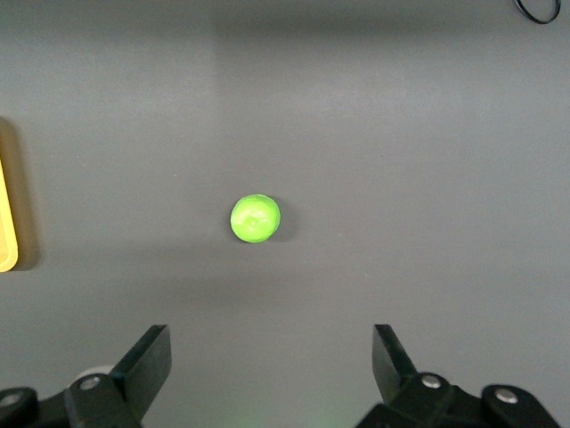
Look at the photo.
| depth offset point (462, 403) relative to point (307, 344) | -20.8 inches |
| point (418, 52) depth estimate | 20.7 inches |
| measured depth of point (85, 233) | 23.4 inches |
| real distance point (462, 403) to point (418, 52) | 21.4 inches |
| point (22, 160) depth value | 22.4 inches |
